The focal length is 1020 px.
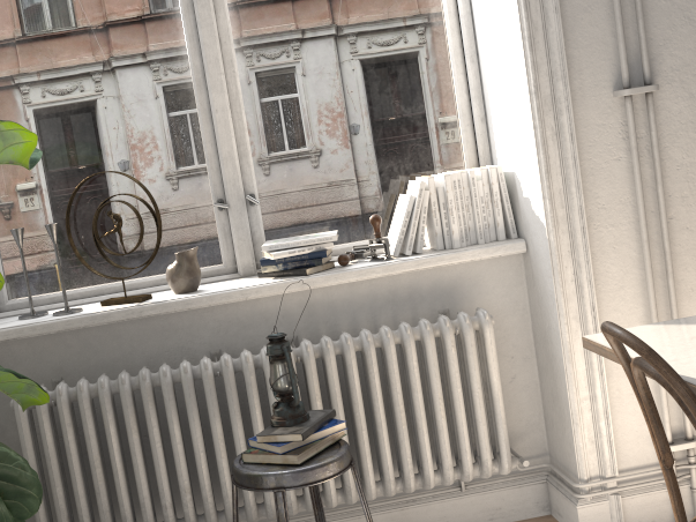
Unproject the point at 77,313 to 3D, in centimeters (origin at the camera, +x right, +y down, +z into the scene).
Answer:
(-85, 16, 318)

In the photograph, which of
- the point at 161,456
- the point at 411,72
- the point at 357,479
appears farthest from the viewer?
the point at 411,72

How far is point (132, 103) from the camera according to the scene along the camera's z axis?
11.1 feet

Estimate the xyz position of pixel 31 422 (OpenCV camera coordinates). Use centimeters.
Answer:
(-98, 50, 312)

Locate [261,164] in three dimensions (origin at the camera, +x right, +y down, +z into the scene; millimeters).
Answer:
(-296, -328, 3480)

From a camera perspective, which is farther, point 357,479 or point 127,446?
point 127,446

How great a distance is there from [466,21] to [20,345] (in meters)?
1.82

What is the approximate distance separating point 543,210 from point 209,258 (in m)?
1.13

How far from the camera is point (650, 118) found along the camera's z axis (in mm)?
3104

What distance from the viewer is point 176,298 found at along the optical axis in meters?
3.18

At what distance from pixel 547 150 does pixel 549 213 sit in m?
0.19

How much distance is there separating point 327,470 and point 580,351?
95 centimetres

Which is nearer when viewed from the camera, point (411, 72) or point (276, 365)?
point (276, 365)

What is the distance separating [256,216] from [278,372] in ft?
2.66

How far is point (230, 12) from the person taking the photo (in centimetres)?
342

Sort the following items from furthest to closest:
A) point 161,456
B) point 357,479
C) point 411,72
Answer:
point 411,72, point 161,456, point 357,479

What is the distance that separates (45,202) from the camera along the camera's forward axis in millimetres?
3380

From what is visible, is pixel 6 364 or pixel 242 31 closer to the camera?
pixel 6 364

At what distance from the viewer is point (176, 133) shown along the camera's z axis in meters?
3.43

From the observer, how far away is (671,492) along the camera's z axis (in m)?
2.17

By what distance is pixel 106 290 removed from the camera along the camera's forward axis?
342 centimetres

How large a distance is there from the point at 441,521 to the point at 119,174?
5.19ft

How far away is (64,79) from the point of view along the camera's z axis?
3354mm
